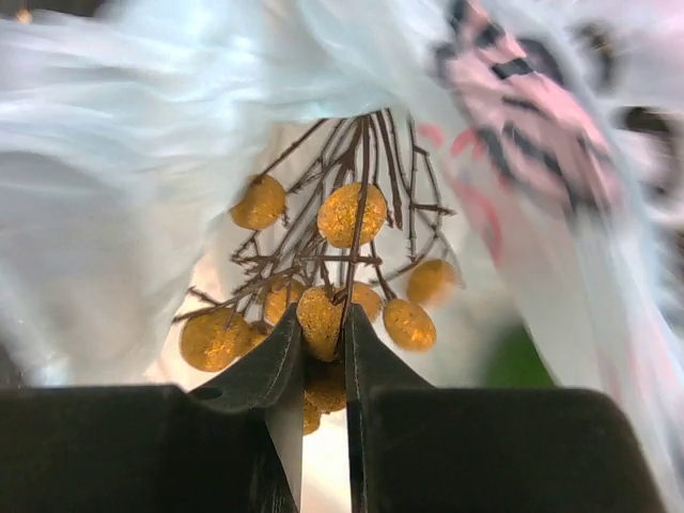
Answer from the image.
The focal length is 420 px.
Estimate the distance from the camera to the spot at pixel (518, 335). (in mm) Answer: 250
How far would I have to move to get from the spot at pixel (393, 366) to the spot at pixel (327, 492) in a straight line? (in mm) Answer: 211
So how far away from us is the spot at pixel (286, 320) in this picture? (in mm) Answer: 127
